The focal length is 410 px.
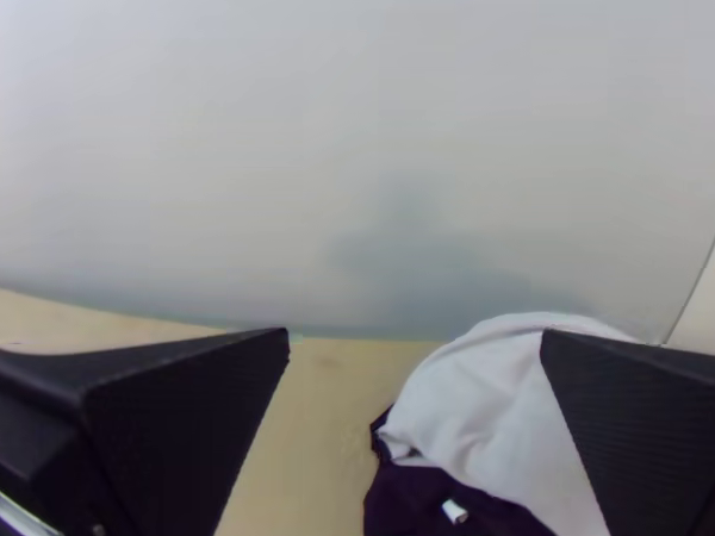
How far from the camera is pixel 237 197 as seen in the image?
468mm

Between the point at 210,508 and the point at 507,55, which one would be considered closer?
the point at 210,508

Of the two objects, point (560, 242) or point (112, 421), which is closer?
point (112, 421)

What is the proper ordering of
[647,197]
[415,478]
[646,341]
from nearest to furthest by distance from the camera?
[415,478] → [647,197] → [646,341]

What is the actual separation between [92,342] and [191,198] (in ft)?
0.84

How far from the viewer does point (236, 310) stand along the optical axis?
1.862 ft

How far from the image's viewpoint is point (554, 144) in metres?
0.41

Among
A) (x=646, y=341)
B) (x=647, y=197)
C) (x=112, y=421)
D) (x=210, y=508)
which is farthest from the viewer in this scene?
(x=646, y=341)

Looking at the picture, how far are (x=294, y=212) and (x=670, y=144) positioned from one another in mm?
483

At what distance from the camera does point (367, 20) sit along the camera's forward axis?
346mm

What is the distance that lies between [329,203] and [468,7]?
0.26 metres

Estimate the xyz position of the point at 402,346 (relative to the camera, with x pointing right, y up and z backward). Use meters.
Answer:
(0.053, -0.095, -0.491)

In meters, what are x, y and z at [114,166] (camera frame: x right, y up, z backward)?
(-0.318, 0.121, -0.450)

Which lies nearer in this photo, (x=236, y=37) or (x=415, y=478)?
(x=415, y=478)

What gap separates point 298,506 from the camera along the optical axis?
0.33 meters

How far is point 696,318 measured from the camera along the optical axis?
0.53 m

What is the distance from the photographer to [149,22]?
1.134ft

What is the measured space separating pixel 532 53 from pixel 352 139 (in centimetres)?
21.3

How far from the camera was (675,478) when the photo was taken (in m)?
0.05

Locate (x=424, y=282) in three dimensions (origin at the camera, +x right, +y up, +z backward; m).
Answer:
(0.087, -0.020, -0.528)

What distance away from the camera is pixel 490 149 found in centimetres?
41.8

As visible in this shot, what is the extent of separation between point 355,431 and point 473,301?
25.2 centimetres

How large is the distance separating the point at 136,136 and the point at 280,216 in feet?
0.69
